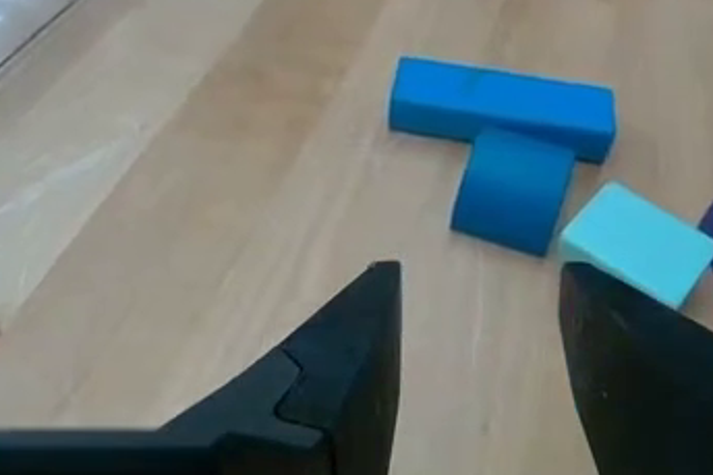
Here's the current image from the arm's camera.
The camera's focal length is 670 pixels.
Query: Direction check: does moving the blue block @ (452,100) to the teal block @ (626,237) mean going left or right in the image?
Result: Right
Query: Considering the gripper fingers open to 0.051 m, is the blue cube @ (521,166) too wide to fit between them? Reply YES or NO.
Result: NO
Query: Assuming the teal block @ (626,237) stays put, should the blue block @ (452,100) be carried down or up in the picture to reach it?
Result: Down
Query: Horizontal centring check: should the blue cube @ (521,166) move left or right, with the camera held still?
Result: Left
